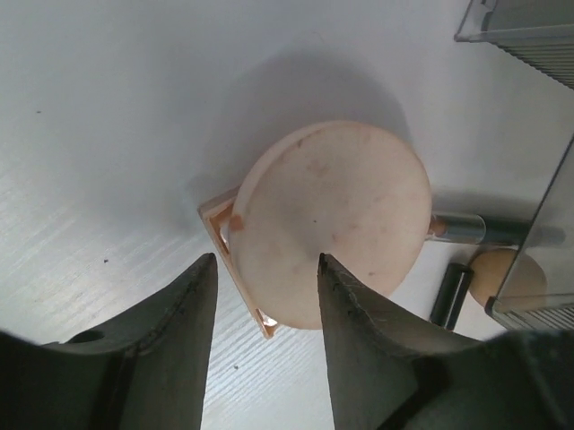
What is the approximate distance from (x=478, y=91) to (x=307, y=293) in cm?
13.1

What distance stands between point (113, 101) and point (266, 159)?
0.056 m

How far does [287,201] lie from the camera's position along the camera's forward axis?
14.1cm

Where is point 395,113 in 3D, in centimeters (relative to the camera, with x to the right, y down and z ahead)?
(4.9, -4.6, 17.7)

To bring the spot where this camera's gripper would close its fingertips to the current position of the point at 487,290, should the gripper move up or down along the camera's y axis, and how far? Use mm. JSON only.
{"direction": "down", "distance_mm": 24}

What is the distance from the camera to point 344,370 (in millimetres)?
97

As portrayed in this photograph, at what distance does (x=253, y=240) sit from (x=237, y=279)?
0.028 m

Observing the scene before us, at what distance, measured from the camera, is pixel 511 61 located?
0.638ft

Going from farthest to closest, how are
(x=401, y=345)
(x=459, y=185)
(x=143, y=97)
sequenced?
(x=459, y=185) → (x=143, y=97) → (x=401, y=345)

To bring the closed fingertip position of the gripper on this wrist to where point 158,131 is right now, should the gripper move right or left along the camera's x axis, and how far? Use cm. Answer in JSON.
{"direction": "left", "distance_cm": 3.9}

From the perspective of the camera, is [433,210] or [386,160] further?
[433,210]

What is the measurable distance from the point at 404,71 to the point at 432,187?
6.3 cm

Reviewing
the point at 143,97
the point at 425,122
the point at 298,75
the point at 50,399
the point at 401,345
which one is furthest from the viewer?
the point at 425,122

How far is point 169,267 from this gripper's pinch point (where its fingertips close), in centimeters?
4.2

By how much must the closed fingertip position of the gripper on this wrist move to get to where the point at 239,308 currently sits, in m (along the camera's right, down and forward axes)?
(-0.015, 0.025, 0.030)

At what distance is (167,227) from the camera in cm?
15.1

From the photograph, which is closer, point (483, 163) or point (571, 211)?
point (571, 211)

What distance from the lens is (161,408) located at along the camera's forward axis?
7.4 centimetres

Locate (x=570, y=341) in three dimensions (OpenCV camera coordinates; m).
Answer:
(0.024, 0.011, 0.034)

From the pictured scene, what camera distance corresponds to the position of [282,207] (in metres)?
0.142

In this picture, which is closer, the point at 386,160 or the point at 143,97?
the point at 143,97

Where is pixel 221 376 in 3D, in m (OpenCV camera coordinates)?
(-0.032, 0.080, 0.189)

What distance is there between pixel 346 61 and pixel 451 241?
11.1cm

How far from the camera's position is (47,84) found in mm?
119

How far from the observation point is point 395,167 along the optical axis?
15.7 centimetres

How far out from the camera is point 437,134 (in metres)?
0.191
